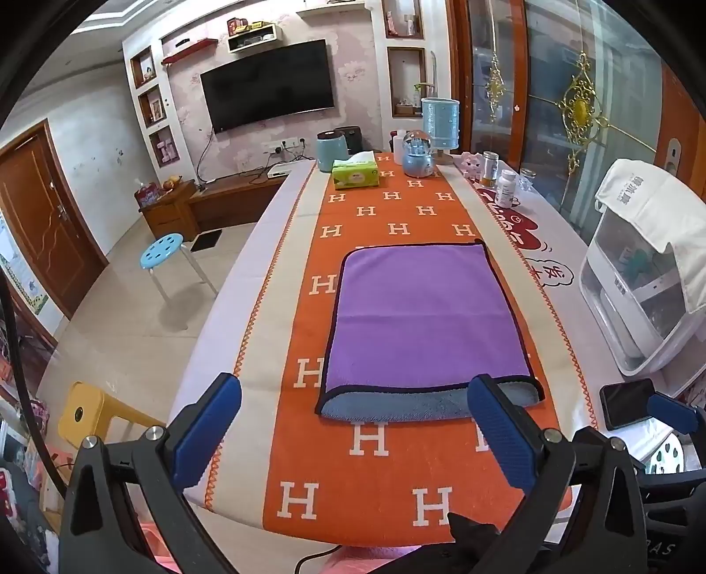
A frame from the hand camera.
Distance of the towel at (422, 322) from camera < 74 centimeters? yep
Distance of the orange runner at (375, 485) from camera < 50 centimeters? yep
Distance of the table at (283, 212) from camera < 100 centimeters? yep
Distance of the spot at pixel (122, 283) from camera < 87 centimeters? nope
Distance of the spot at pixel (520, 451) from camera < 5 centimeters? nope
